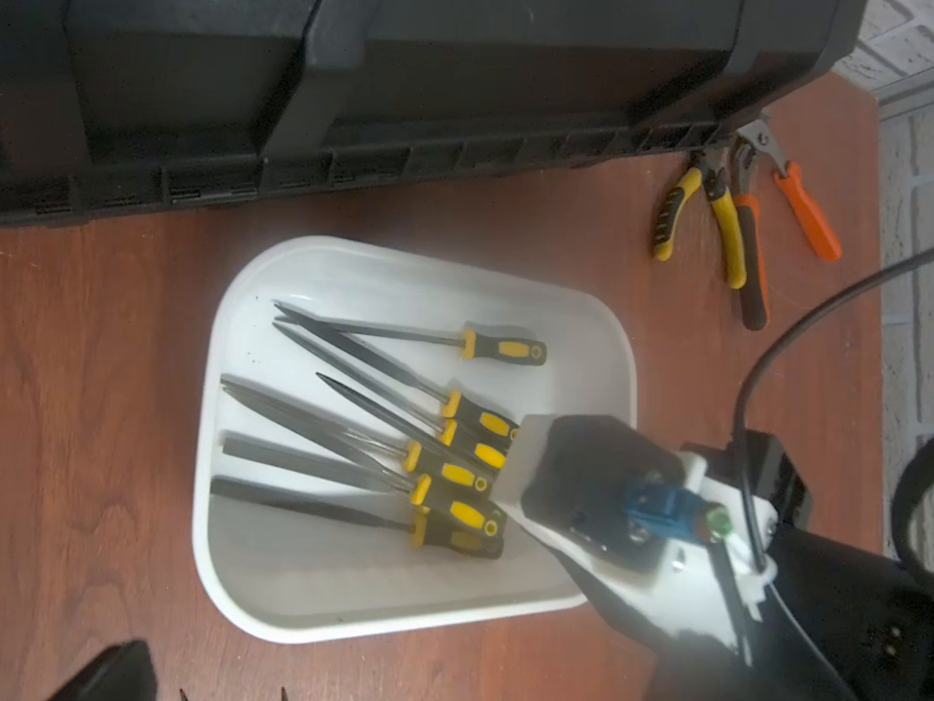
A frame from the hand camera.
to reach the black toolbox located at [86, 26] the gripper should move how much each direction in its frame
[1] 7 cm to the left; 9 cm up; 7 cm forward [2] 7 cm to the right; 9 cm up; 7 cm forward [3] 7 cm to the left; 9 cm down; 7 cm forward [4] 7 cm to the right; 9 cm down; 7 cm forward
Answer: [1] 7 cm to the left; 9 cm up; 7 cm forward
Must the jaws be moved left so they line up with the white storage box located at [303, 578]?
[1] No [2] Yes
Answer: [2] Yes
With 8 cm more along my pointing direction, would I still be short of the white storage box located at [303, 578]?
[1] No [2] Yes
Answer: [2] Yes
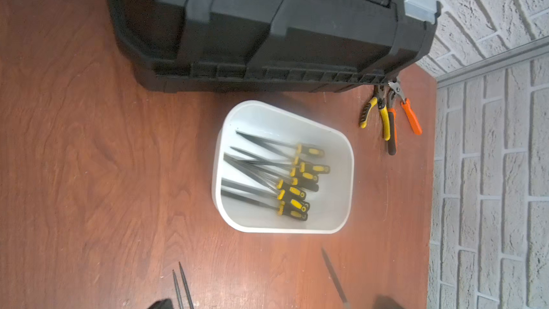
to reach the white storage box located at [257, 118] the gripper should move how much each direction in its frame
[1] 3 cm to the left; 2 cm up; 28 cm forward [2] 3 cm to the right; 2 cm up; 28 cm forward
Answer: [1] 3 cm to the left; 2 cm up; 28 cm forward
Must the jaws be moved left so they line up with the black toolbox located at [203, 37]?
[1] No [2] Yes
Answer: [2] Yes
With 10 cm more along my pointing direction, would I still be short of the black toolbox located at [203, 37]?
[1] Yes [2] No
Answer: [1] Yes
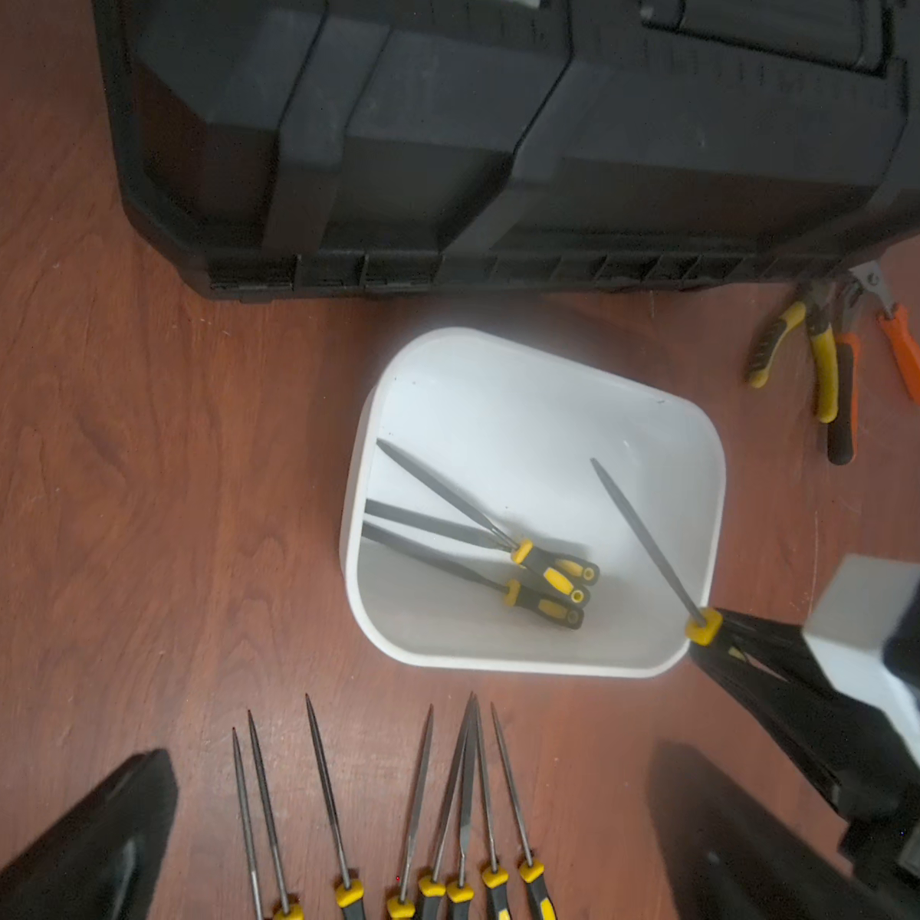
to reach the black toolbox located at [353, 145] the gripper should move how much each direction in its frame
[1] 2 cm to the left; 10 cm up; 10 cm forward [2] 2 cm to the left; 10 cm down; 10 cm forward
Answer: [1] 2 cm to the left; 10 cm up; 10 cm forward
